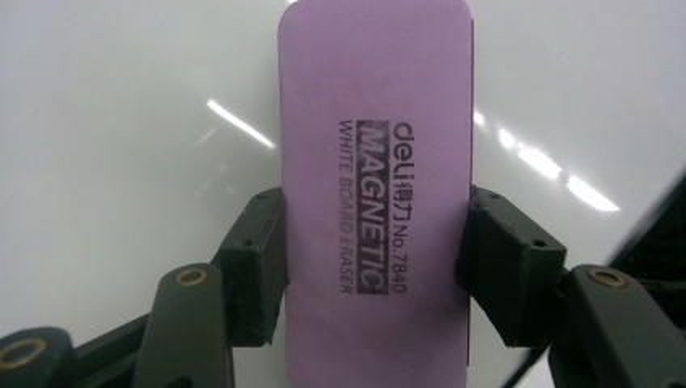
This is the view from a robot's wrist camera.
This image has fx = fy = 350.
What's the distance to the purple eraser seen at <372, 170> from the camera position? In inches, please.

I'd estimate 3.4 in.

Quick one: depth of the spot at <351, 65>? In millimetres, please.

Close to 83 mm.

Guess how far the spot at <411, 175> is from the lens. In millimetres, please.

I'd say 88 mm.

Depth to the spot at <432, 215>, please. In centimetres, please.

Its depth is about 8.9 cm.

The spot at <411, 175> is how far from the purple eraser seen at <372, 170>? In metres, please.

Roughly 0.010 m.

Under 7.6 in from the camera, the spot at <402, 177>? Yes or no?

Yes

